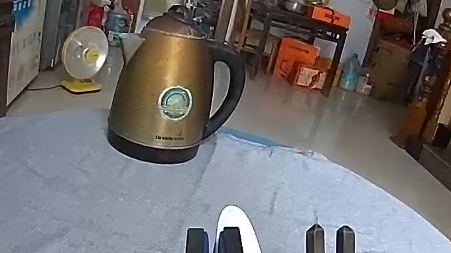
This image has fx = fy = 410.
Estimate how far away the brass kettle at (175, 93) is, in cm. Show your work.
True size ~ 20.8 cm
Edges: (141, 160), (204, 38)
Apparent size = sqrt((204 - 141)**2 + (160 - 38)**2) = 137 px
Distance from the camera = focal length * true size / apparent size = 410 * 20.8 / 137 = 62.2 cm
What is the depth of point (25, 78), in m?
2.320
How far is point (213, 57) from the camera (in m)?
0.641
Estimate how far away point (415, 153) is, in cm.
291.2
